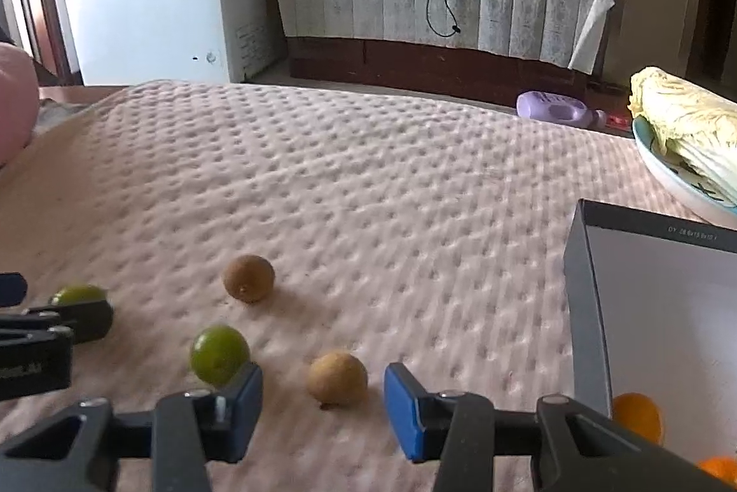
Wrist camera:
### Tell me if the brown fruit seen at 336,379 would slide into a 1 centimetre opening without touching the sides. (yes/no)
No

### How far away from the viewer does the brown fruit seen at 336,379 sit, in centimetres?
18.6

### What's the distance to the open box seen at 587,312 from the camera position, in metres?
0.188

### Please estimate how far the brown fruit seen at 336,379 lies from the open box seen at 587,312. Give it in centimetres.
11.6

